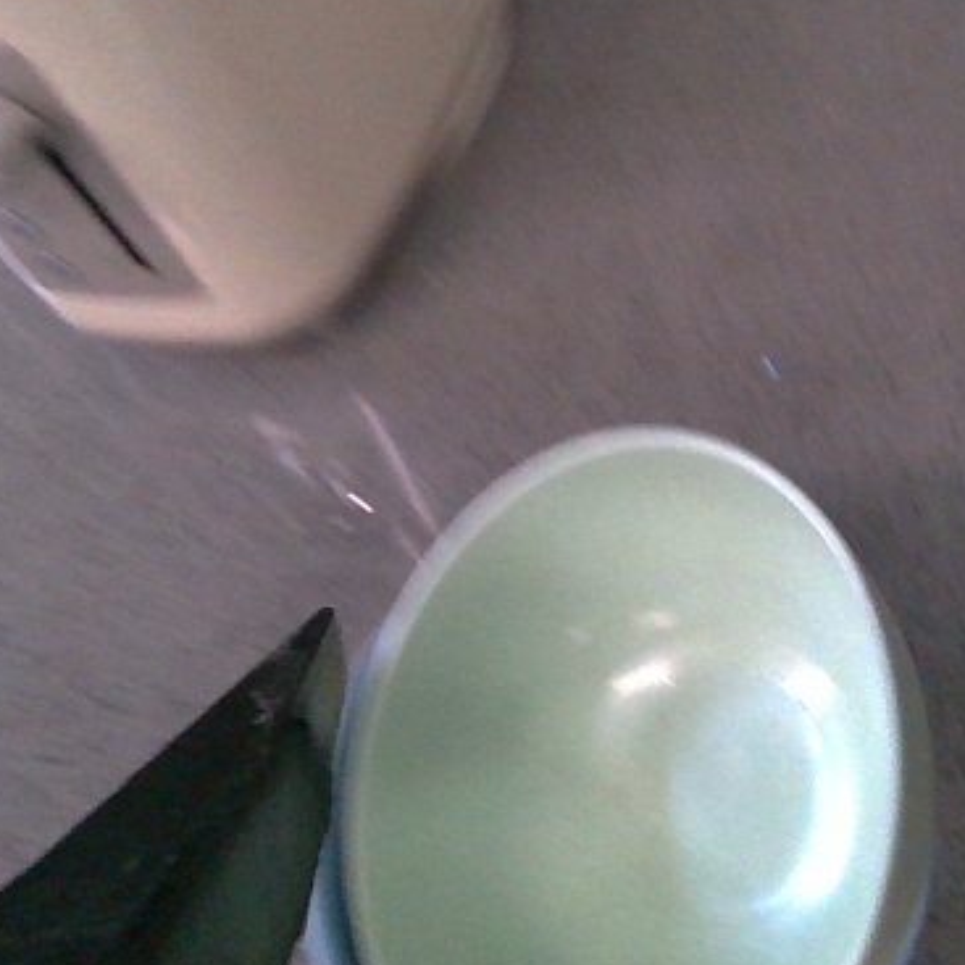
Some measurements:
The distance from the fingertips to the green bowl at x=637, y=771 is 6.2 inches.
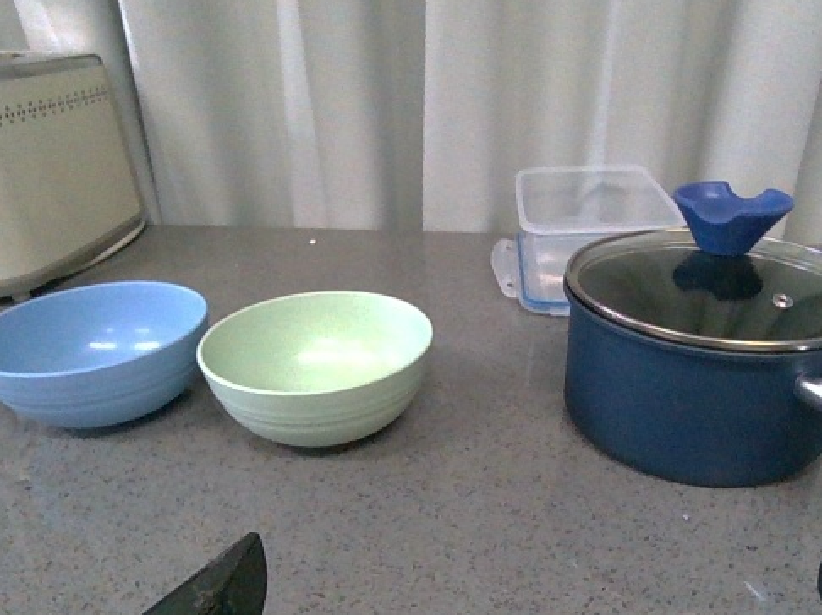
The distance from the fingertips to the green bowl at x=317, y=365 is 14.5 inches.
